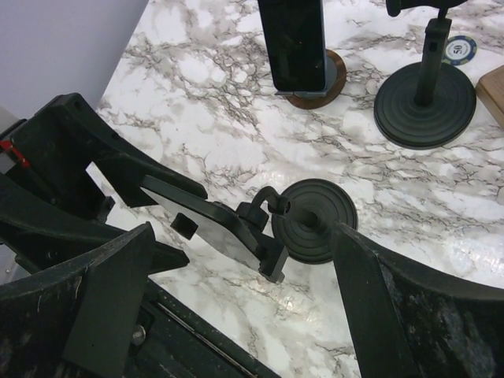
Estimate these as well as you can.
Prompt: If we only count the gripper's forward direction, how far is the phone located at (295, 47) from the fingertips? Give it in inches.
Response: 11 inches

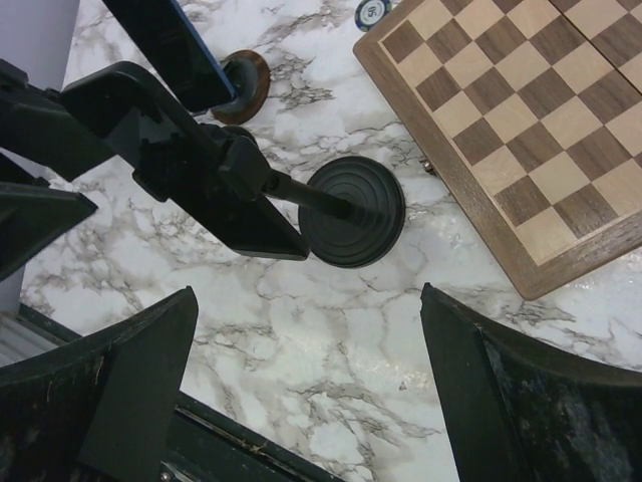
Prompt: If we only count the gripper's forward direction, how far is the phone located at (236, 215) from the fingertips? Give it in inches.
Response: 3 inches

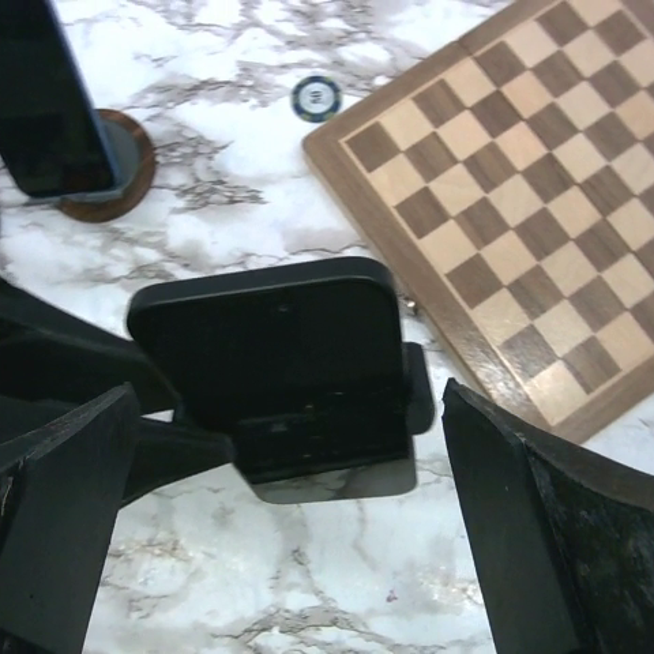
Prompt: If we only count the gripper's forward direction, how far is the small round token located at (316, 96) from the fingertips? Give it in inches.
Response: 13 inches

